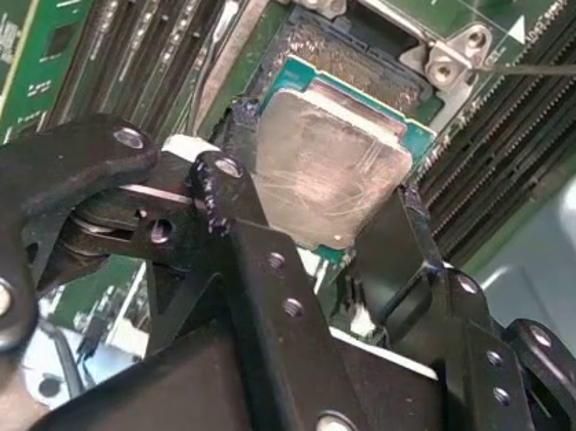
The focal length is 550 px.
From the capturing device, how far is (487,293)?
21.3cm

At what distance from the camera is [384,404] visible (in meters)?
0.08

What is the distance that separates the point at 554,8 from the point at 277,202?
0.10m

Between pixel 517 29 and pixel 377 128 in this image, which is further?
pixel 517 29

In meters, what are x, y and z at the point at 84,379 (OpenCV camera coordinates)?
(-0.082, 0.066, 0.219)

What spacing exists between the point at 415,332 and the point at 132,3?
0.396 ft

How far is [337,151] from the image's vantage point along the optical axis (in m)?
0.14

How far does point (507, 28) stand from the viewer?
164mm

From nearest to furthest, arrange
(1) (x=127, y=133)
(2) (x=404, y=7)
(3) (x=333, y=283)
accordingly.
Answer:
(1) (x=127, y=133)
(2) (x=404, y=7)
(3) (x=333, y=283)

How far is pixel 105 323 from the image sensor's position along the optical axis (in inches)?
9.36

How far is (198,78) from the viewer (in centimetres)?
17.2

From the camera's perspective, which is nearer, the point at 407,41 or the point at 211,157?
the point at 211,157

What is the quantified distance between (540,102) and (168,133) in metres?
0.12

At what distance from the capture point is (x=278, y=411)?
0.06m

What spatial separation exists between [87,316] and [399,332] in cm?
16.3

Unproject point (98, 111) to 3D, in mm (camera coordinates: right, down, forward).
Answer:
(-62, -34, 176)

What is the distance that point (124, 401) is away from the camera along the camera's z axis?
0.06m

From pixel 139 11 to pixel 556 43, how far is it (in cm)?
12.6

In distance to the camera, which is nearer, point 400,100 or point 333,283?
point 400,100

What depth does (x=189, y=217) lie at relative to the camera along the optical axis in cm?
10.7

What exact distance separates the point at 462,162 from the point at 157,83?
10.6 cm

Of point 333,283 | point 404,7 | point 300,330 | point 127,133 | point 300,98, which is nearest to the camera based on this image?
point 300,330

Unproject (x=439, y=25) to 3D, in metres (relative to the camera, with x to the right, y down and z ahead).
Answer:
(0.046, -0.058, 0.164)
